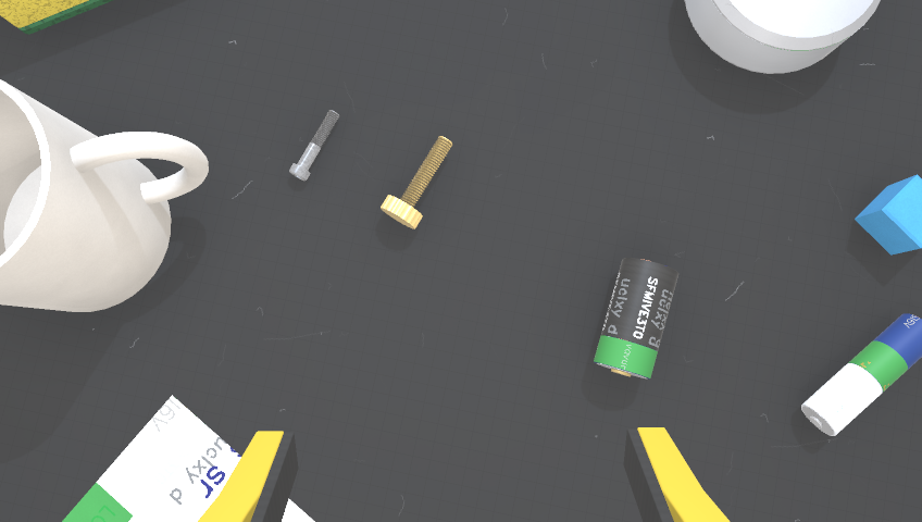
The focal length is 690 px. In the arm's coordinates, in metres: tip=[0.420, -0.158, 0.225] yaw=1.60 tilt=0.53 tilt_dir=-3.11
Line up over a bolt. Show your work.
Bolt: pixel (416, 187)
Where the gripper would land: (461, 396)
Offset right in the picture ≈ -0.020 m
Offset up in the picture ≈ 0.097 m
Picture right, in the arm's axes = (cos(yaw), sin(yaw)) = (cos(1.60), sin(1.60)) = (-0.029, 1.000)
Picture up, in the arm's axes = (-sin(yaw), cos(yaw)) = (-1.000, -0.029)
Move = offset right × picture right + offset up × picture up = -0.020 × (-0.029, 1.000) + 0.097 × (-1.000, -0.029) = (-0.096, -0.023) m
Goal = tip + move = (0.420, -0.158) + (-0.096, -0.023) = (0.324, -0.181) m
Distance to move = √((-0.096)² + (-0.023)²) = 0.099 m
Already lined up (within 0.02 m)? 0.099 ≥ 0.02, so no
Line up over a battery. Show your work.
Battery: pixel (636, 318)
Where the gripper would land: (461, 396)
Offset right in the picture ≈ 0.077 m
Offset up in the picture ≈ 0.034 m
Picture right, in the arm's axes = (cos(yaw), sin(yaw)) = (cos(1.60), sin(1.60)) = (-0.029, 1.000)
Picture up, in the arm's axes = (-sin(yaw), cos(yaw)) = (-1.000, -0.029)
Move = offset right × picture right + offset up × picture up = 0.077 × (-0.029, 1.000) + 0.034 × (-1.000, -0.029) = (-0.036, 0.076) m
Goal = tip + move = (0.420, -0.158) + (-0.036, 0.076) = (0.384, -0.082) m
Distance to move = √((-0.036)² + 0.076²) = 0.084 m
Already lined up (within 0.02 m)? 0.084 ≥ 0.02, so no
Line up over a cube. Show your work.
Cube: pixel (896, 216)
Where the gripper would land: (461, 396)
Offset right in the picture ≈ 0.195 m
Offset up in the picture ≈ 0.078 m
Picture right, in the arm's axes = (cos(yaw), sin(yaw)) = (cos(1.60), sin(1.60)) = (-0.029, 1.000)
Picture up, in the arm's axes = (-sin(yaw), cos(yaw)) = (-1.000, -0.029)
Move = offset right × picture right + offset up × picture up = 0.195 × (-0.029, 1.000) + 0.078 × (-1.000, -0.029) = (-0.084, 0.193) m
Goal = tip + move = (0.420, -0.158) + (-0.084, 0.193) = (0.336, 0.035) m
Distance to move = √((-0.084)² + 0.193²) = 0.210 m
Already lined up (within 0.02 m)? 0.210 ≥ 0.02, so no
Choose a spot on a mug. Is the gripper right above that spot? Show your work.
Mug: pixel (82, 208)
Where the gripper would land: (461, 396)
Offset right in the picture ≈ -0.141 m
Offset up in the picture ≈ 0.075 m
Picture right, in the arm's axes = (cos(yaw), sin(yaw)) = (cos(1.60), sin(1.60)) = (-0.029, 1.000)
Picture up, in the arm's axes = (-sin(yaw), cos(yaw)) = (-1.000, -0.029)
Move = offset right × picture right + offset up × picture up = -0.141 × (-0.029, 1.000) + 0.075 × (-1.000, -0.029) = (-0.071, -0.143) m
Goal = tip + move = (0.420, -0.158) + (-0.071, -0.143) = (0.349, -0.301) m
Distance to move = √((-0.071)² + (-0.143)²) = 0.160 m
Lined up (within 0.02 m)? 0.160 ≥ 0.02, so no
